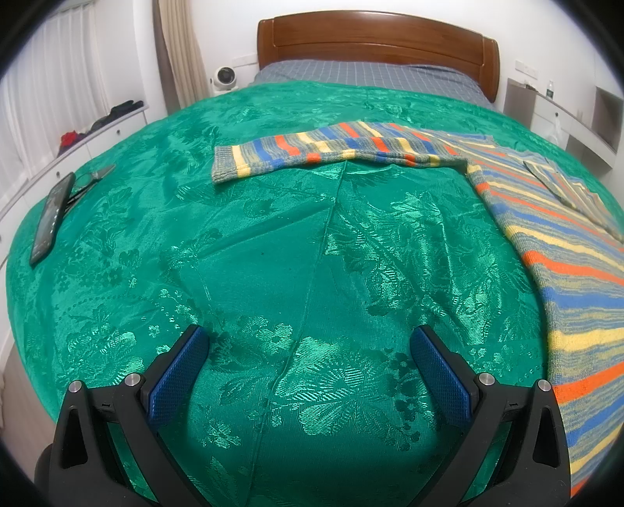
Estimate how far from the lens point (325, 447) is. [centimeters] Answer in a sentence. Measured from the camera, point (325, 447) is 6.2 centimeters away.
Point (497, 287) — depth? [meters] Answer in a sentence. The distance from the camera to point (497, 287) is 0.097 meters.
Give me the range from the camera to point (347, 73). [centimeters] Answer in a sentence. In this image, the depth of point (347, 73) is roughly 106.9 centimeters.
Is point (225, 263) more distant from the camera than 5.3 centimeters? yes
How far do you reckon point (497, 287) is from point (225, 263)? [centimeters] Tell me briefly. Straight-line distance, point (497, 287) to point (225, 263): 14.2 centimeters.
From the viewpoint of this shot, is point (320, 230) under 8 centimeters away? no
